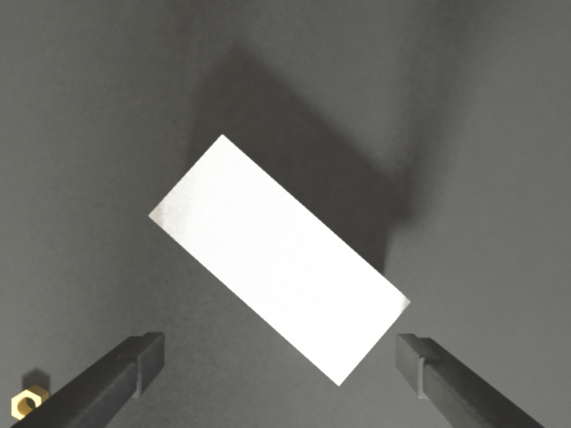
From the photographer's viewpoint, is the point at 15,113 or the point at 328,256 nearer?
the point at 328,256

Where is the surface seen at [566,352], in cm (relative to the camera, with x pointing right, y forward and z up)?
(13.9, 19.4, -6.9)

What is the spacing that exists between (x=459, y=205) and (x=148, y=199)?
0.504 feet

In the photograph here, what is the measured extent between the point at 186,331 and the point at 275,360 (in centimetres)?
4.5

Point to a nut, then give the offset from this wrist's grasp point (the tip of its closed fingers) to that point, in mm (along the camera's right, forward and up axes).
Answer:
(21, 401), offset (-121, 33, -35)

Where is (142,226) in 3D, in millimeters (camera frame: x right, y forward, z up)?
(-70, 190, -6)

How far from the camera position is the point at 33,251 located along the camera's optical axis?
0.619ft

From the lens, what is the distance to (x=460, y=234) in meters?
0.194

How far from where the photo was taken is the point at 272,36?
19.6 cm

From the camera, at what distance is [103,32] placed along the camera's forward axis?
19.4 cm

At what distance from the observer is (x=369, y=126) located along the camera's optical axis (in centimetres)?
19.5

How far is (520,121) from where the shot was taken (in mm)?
197

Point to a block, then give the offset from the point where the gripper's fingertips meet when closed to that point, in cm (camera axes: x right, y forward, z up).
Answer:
(279, 259), offset (0.0, 0.1, 3.5)

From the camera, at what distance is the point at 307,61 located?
19.6 centimetres

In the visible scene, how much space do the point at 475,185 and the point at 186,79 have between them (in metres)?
0.153

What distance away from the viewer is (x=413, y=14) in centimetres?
19.8
